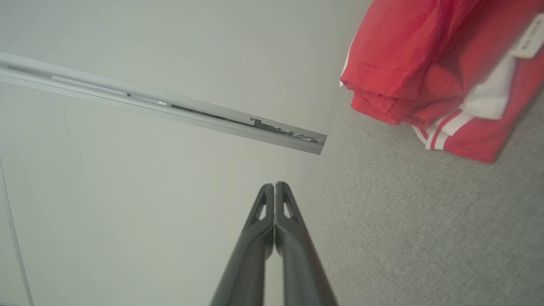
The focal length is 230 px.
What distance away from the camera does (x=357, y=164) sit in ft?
0.915

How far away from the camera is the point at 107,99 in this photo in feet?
2.161

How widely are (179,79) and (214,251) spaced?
24.06 inches

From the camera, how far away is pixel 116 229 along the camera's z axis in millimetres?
773

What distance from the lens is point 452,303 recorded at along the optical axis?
13.3 centimetres

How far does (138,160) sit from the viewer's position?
0.714 meters

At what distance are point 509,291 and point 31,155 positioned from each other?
1042 mm

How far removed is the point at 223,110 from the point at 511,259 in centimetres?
67.3

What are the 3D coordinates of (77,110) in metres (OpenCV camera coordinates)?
(-0.566, -0.123, 0.655)

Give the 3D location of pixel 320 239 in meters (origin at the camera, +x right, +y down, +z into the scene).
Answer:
(0.070, 0.124, 0.317)

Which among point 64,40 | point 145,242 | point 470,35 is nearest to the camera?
point 470,35

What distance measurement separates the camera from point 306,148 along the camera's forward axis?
759 mm

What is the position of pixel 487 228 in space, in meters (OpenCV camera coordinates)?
(0.128, 0.045, 0.127)

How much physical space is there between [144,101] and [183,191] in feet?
0.985

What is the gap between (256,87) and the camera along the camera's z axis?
681 millimetres

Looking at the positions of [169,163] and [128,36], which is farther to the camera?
[169,163]

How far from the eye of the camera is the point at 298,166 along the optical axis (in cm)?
76.8

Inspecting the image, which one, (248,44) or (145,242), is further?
(145,242)

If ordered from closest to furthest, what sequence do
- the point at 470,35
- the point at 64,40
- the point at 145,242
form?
the point at 470,35 < the point at 64,40 < the point at 145,242

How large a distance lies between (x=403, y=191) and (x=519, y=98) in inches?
3.87

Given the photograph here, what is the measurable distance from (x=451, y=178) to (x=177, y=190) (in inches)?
29.55

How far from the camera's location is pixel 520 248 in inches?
4.32
